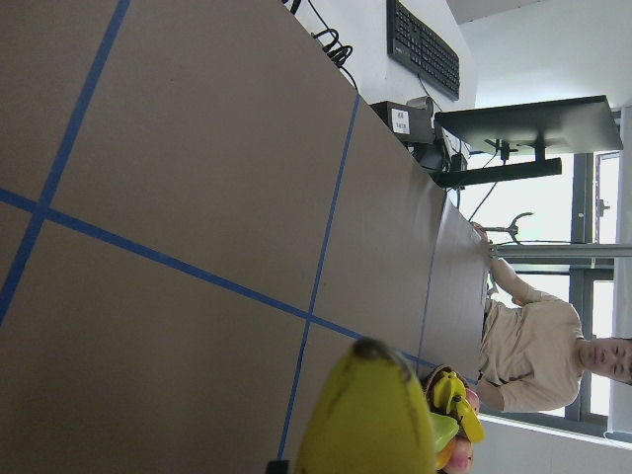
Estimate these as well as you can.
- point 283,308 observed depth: 64 centimetres
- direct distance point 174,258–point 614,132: 97 centimetres
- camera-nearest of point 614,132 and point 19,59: point 19,59
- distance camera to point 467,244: 122 centimetres
